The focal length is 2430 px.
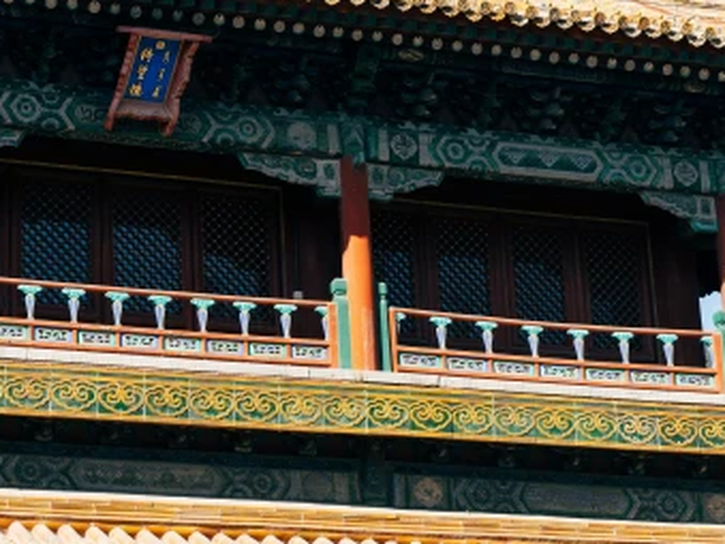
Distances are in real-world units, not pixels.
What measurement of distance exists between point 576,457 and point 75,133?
14.3 ft

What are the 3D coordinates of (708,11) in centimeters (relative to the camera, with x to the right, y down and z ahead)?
(281, -211, 1991)

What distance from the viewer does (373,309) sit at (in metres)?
17.9

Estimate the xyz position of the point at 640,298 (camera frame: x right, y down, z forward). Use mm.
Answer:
(2235, 215, 19723)

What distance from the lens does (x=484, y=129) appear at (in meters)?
18.8

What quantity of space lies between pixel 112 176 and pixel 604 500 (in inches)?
173

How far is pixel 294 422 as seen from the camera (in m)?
16.9

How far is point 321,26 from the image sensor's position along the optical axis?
57.5ft

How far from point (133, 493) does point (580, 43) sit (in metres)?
4.71

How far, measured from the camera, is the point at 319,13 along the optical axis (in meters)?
17.4

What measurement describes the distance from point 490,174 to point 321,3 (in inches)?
88.2

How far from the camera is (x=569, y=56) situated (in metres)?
18.1

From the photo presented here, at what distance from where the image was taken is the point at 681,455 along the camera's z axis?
18.1 m

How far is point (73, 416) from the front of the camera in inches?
641

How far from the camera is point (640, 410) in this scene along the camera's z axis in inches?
703

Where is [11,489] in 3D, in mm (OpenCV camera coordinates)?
(-2368, 1468, 16297)

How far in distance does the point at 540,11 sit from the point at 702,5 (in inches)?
105

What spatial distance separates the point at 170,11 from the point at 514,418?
3.82 m
